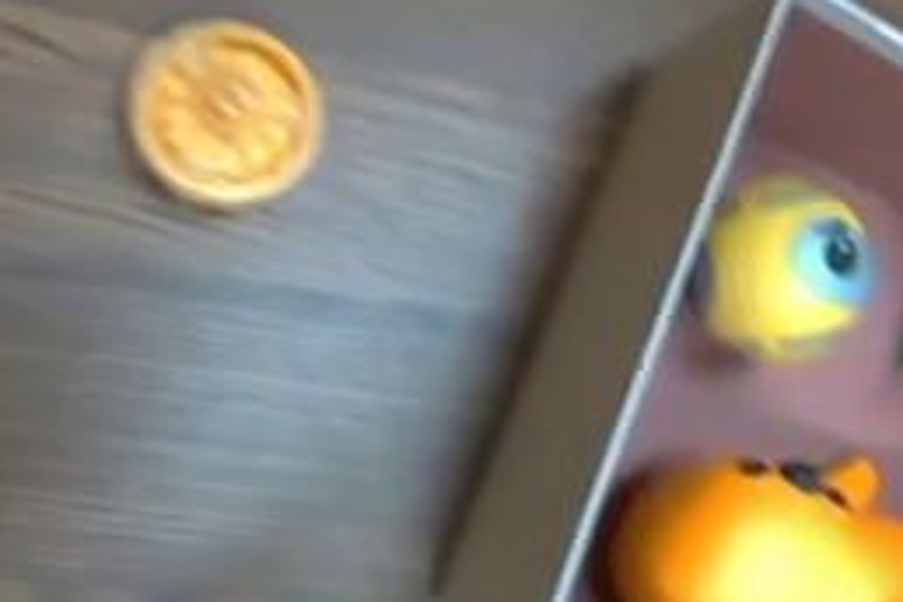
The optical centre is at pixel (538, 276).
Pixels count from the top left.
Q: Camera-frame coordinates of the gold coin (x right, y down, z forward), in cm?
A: (-8.6, -4.5, 31.7)
